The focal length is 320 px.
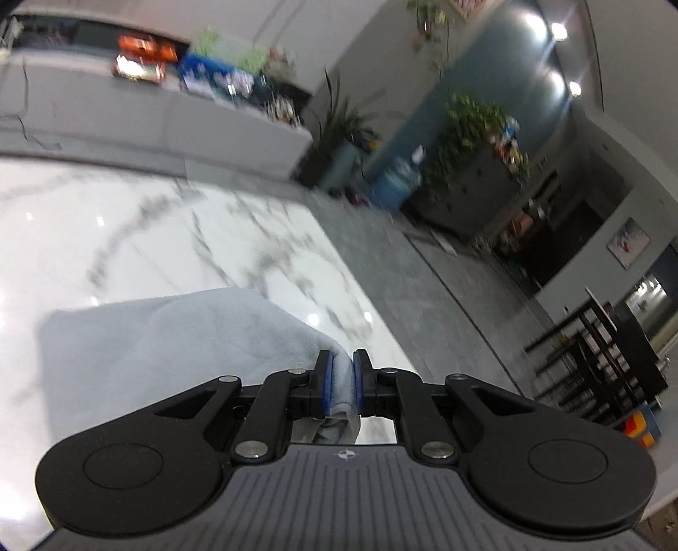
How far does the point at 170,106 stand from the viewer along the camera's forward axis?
1014mm

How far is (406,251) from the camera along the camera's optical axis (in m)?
2.007

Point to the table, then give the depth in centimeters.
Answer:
(148, 219), 32.9 centimeters

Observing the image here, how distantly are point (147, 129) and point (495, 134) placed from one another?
7.910 ft

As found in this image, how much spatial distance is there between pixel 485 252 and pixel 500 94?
2.203m

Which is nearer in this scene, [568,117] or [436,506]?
[436,506]

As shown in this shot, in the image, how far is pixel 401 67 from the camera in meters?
1.636

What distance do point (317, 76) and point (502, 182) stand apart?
2.072m

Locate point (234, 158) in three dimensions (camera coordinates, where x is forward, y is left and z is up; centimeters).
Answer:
(138.7, 53.6, 59.9)

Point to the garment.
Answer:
(168, 338)

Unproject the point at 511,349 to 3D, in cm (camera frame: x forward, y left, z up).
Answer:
(200.6, -119.2, -48.2)

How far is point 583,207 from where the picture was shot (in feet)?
12.396

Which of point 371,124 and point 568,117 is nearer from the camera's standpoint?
point 371,124

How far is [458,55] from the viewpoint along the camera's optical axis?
166.5cm

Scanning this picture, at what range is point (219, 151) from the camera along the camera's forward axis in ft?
4.329

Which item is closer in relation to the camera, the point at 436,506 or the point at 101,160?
the point at 436,506

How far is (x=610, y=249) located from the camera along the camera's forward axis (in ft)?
9.683

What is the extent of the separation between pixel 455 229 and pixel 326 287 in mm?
2737

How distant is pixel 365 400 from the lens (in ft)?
0.329
